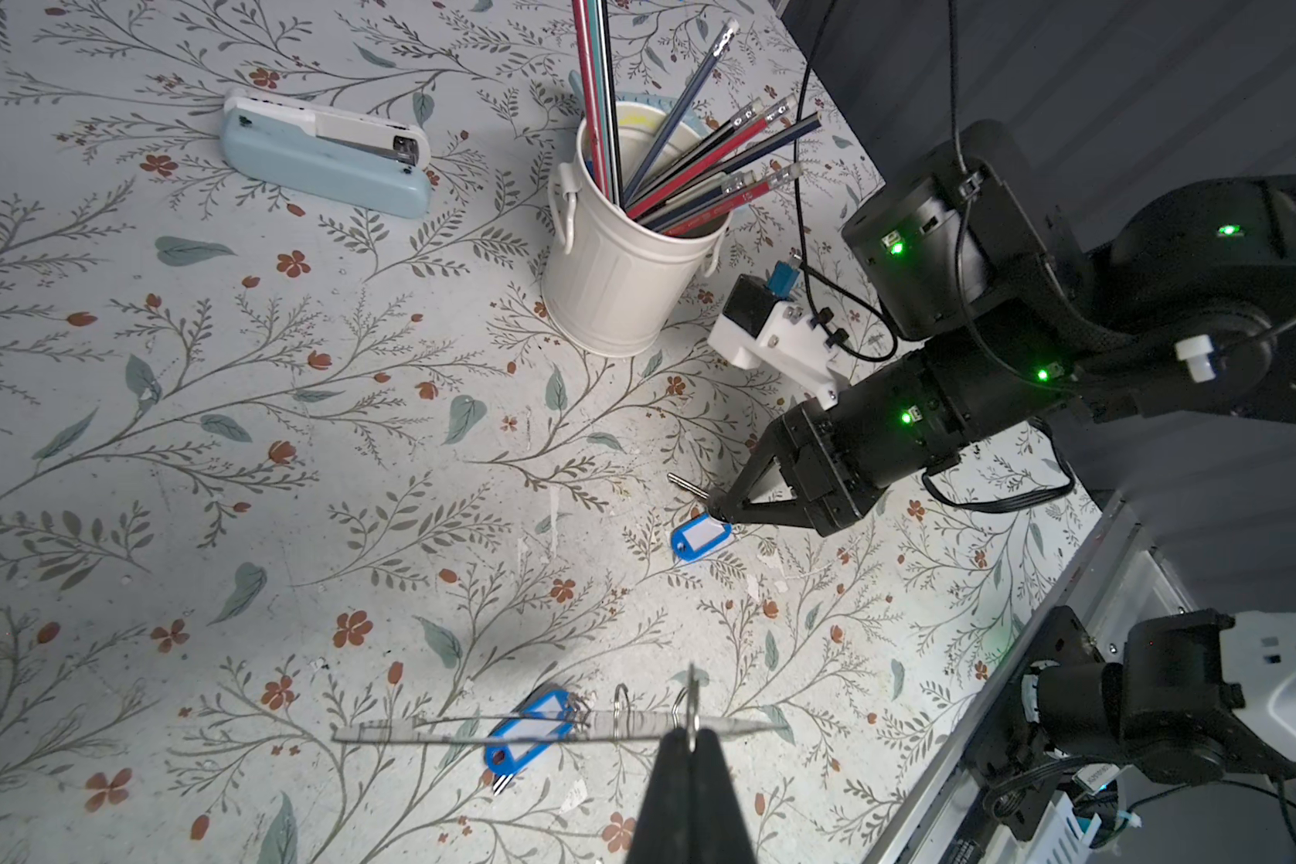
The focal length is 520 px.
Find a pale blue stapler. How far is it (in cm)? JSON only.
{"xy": [343, 156], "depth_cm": 30.7}
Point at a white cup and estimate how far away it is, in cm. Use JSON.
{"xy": [617, 278], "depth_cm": 30.5}
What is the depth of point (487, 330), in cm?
34.2
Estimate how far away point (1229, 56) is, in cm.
42.8
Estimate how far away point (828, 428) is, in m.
0.282
